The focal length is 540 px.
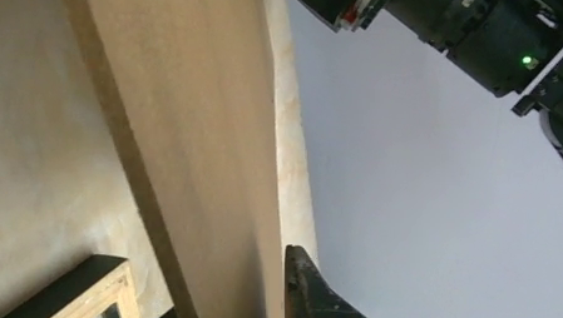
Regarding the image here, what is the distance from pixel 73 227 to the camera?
242 mm

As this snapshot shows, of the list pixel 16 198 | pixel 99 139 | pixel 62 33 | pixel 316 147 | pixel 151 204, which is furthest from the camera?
pixel 316 147

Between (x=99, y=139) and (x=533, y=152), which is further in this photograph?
(x=533, y=152)

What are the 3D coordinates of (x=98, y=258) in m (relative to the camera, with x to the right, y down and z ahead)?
(-0.087, 0.047, 0.252)

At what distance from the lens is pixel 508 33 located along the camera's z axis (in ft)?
1.188

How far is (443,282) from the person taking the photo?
65.1 cm

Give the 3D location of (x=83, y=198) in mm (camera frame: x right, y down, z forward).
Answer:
(-92, 18, 247)

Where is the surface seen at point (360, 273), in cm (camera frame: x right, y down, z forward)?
(10.0, 14.6, 68.4)

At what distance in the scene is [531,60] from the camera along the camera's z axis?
14.28 inches

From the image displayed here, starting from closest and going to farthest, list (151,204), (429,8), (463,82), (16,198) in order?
(151,204) < (16,198) < (429,8) < (463,82)

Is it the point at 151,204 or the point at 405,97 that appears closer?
the point at 151,204

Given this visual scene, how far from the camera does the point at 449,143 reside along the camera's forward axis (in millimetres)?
575

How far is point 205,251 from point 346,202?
57.8cm

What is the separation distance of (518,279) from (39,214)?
55.4cm

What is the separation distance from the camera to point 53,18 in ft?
0.748

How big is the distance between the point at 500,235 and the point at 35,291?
516 millimetres

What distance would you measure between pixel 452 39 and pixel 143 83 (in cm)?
34.4

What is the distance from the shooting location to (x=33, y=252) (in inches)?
8.63

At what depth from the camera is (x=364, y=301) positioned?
701mm

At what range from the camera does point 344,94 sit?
586mm

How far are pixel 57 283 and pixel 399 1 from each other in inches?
10.90

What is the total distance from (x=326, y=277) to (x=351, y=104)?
24.3 centimetres

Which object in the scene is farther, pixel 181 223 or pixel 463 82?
pixel 463 82
